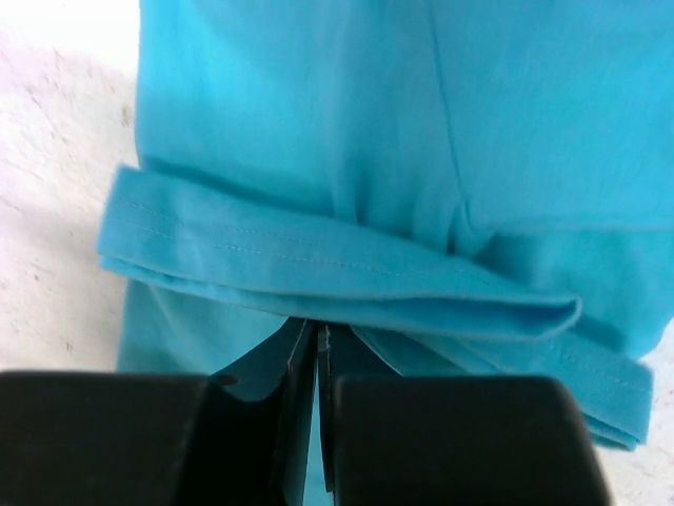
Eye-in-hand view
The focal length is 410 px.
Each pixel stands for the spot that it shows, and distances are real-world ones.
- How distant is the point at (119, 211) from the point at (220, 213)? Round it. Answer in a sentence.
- My estimate is 3cm.
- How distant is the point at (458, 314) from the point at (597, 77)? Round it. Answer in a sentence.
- My estimate is 7cm.
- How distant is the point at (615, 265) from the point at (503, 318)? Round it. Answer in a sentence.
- My estimate is 4cm.
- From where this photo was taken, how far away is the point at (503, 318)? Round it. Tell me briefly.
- 11cm or so.
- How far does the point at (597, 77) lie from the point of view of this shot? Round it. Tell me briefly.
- About 10cm.
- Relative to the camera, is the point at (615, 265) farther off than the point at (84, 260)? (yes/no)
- no
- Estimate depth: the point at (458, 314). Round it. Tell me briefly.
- Approximately 11cm.
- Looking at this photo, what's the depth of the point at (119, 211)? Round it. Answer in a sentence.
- It's roughly 13cm from the lens.
